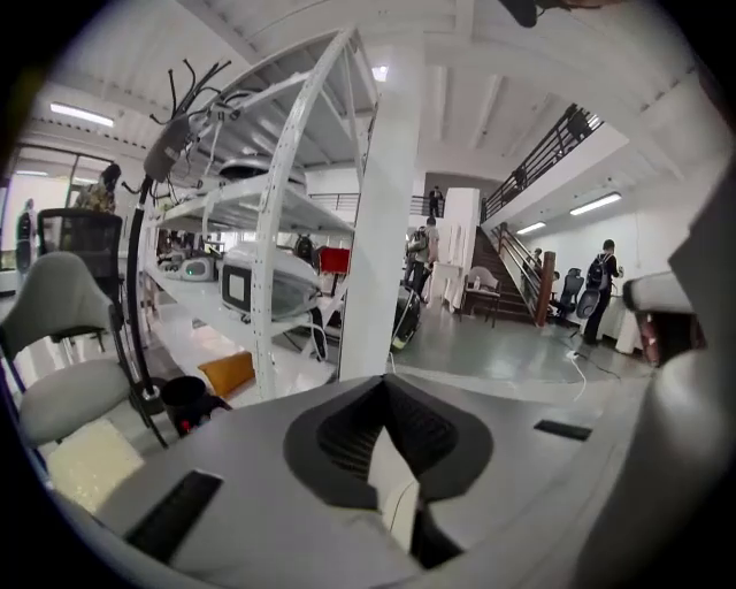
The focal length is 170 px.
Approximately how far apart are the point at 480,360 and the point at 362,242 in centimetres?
115.6

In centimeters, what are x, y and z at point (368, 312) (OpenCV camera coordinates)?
(-3.6, 9.4, 74.6)

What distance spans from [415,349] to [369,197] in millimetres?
1005

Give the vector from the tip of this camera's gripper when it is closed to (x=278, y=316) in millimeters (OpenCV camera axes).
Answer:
(-316, 29, 389)

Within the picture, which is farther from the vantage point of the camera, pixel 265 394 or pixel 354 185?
pixel 354 185

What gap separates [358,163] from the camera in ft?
2.304

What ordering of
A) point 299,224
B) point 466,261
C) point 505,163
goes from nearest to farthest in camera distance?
point 299,224 < point 466,261 < point 505,163

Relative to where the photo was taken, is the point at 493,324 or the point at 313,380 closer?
the point at 313,380

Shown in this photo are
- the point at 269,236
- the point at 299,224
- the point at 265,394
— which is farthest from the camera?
the point at 299,224

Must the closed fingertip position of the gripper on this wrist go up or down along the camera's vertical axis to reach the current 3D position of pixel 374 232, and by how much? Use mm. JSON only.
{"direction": "up", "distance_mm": 296}

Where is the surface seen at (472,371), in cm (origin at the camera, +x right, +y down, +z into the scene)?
(60.7, 51.6, 97.4)

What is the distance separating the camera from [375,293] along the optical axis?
0.736 m

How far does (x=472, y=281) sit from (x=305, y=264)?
7.325 feet

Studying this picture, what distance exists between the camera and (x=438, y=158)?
4.948 metres

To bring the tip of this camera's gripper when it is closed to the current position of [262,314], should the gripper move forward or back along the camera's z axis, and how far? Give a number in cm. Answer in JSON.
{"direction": "forward", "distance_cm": 24.7}

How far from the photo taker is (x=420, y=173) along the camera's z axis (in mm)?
5335

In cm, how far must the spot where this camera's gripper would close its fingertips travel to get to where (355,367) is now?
75.1

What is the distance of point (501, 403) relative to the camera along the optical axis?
6.4 centimetres

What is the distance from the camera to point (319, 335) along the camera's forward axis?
1.959 feet

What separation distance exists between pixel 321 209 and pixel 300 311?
1.175 ft

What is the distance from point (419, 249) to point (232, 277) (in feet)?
8.785

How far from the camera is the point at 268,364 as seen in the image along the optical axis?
0.384 meters

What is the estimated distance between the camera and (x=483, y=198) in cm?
512.3

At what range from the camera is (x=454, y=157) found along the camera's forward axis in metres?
4.833

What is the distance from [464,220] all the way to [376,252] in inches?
101.42

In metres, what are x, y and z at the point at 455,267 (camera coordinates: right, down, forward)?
(1.184, -0.348, 2.467)
